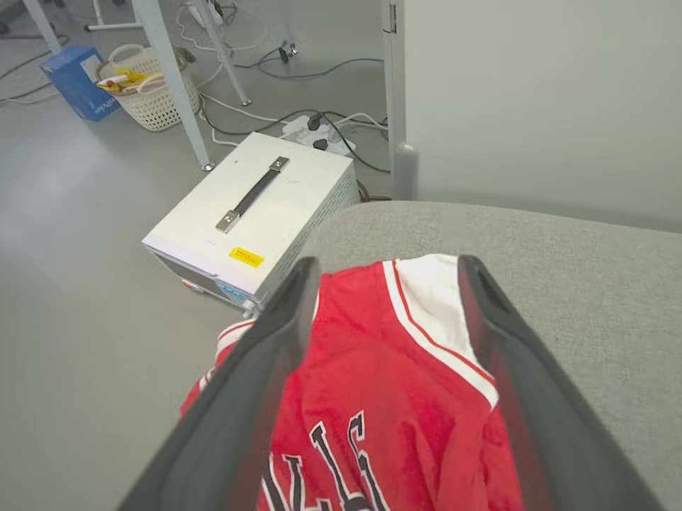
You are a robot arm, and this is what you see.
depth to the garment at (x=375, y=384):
22 centimetres
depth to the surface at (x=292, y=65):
127 centimetres
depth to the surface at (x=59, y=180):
107 centimetres
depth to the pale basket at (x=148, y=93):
100 centimetres
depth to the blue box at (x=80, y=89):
112 centimetres
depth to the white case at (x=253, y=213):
64 centimetres
